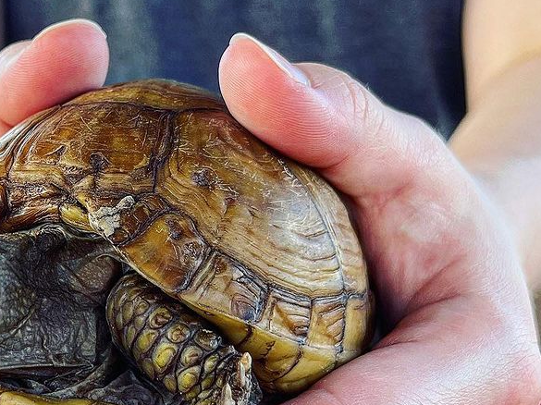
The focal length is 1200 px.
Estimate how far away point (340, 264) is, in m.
0.33
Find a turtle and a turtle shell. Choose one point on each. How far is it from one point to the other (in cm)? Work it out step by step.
Turtle: at (79, 288), depth ≈ 35.0 cm
Turtle shell: at (188, 217), depth ≈ 31.9 cm
Offset across the image ≈ 3.7 cm
Depth offset = 35.0 − 31.9 = 3.1 cm
Total distance = √(offset across the image² + depth offset²) = √(3.7² + 3.1²) = 4.8 cm
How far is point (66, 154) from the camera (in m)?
0.33
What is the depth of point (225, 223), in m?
0.32
